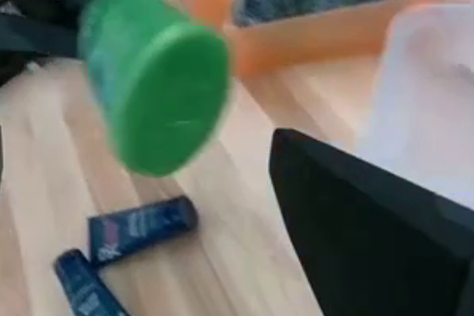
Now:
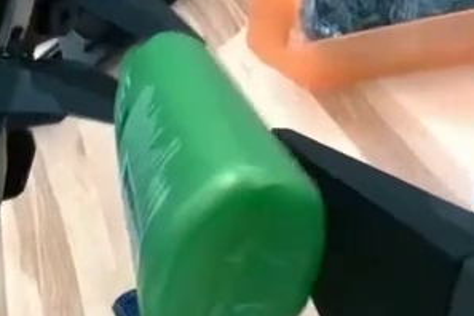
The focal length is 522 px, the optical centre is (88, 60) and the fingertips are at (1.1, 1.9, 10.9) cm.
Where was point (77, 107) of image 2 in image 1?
[46, 46]
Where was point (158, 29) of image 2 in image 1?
out of view
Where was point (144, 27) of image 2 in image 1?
out of view
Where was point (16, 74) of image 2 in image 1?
out of view
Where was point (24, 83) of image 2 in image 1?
[1, 24]
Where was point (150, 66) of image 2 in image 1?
out of view
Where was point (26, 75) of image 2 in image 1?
[3, 18]
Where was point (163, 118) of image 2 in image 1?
[127, 15]
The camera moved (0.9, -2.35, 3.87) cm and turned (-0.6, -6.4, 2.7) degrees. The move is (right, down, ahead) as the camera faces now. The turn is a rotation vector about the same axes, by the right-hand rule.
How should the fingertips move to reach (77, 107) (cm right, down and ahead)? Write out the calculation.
Match in image 1: (46, 46)
Lens distortion: small
Corrected for the turn = (46, 46) rotated by (0.6, 6.4, -2.7) degrees = (104, 41)
Parallax in y = 41 - 107 = -66 px
Pixels from centre = 41 - 60 = -19 px
Depth = (focal length · move down - pixels from centre · move ahead) / parallax = (522 · (-2.35) - (-19) · 3.87) / (-66) = (-1226.7 - (-73.53)) / (-66) = -1153.17 / (-66) = 17.5 cm
Right of the camera = (x - centre x) · depth / focal length = (77 - 88) · 17.5 / 522 = -0.4 cm
Down from the camera = (y - centre y) · depth / focal length = (107 - 60) · 17.5 / 522 = 1.6 cm
From the fingertips = (right, down, depth) - fingertips = (-0.4, 1.6, 17.5) - (1.1, 1.9, 10.9) = (-1.5, -0.3, 6.6) cm
Between the fingers? no
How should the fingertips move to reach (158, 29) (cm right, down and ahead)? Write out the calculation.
Match in image 1: out of view, so can't triangulate
Depth by eye ≈ 16.2 cm
Right of the camera = (x - centre x) · depth / focal length = (158 - 88) · 16.2 / 522 = 2.2 cm
Down from the camera = (y - centre y) · depth / focal length = (29 - 60) · 16.2 / 522 = -1.0 cm
From the fingertips = (right, down, depth) - fingertips = (2.2, -1.0, 16.2) - (1.1, 1.9, 10.9) = (1.1, -2.9, 5.3) cm
Between the fingers? no
